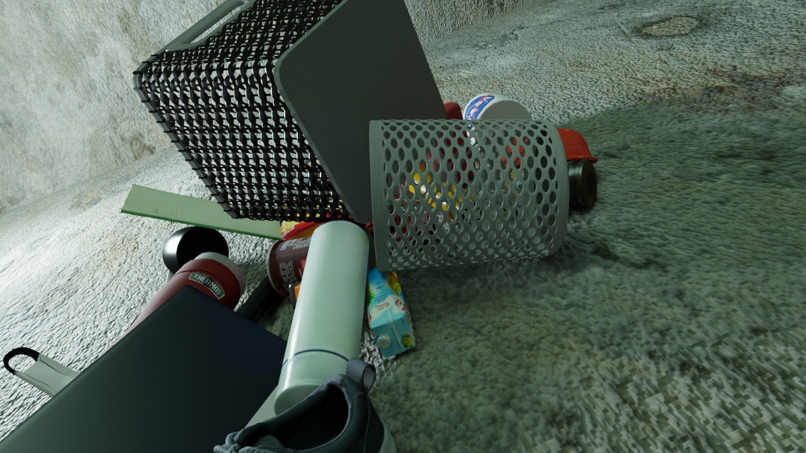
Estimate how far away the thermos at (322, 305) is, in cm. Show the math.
Edges: (336, 220), (294, 405)
True size across the line of sight ≈ 18.0 cm
Apparent size = √((336 − 294)² + (405 − 220)²) = 190 px
Focal length ≈ 580 px
Distance = focal length × true size / apparent size = 580 × 18.0 / 190 = 54.9 cm
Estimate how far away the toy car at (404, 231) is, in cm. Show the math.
Edges: (373, 231), (444, 231)
True size across the line of sight ≈ 9.1 cm
Apparent size = 444 − 373 = 71 px
Distance = focal length × true size / apparent size = 580 × 9.1 / 71 = 74.3 cm
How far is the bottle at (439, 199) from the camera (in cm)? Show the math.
Edges: (399, 194), (490, 194)
True size across the line of sight ≈ 12.4 cm
Apparent size = 490 − 399 = 91 px
Distance = focal length × true size / apparent size = 580 × 12.4 / 91 = 79.0 cm
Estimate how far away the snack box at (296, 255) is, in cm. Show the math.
Edges: (266, 269), (374, 253)
True size across the line of sight ≈ 13.4 cm
Apparent size = √((374 − 266)² + (269 − 253)²) = 109 px
Distance = focal length × true size / apparent size = 580 × 13.4 / 109 = 71.3 cm
